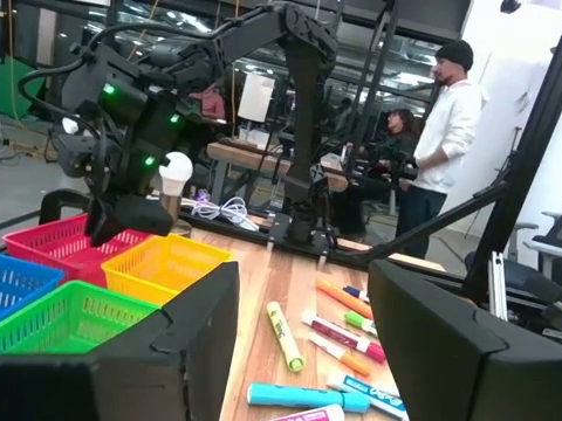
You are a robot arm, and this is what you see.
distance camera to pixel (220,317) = 80 millimeters
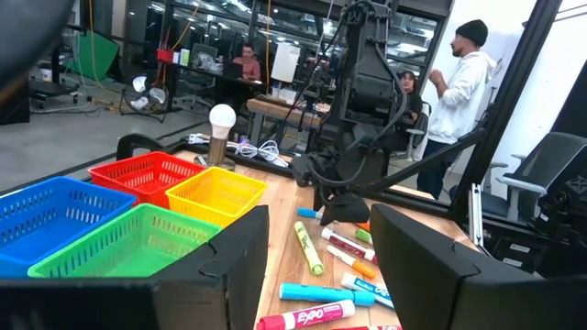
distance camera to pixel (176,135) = 3778 millimeters
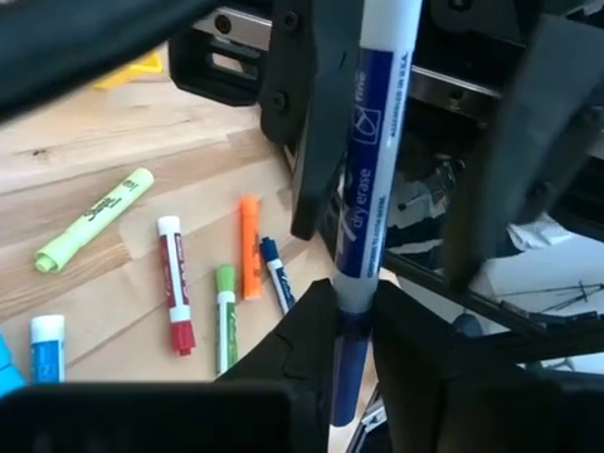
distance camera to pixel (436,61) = 123 millimeters
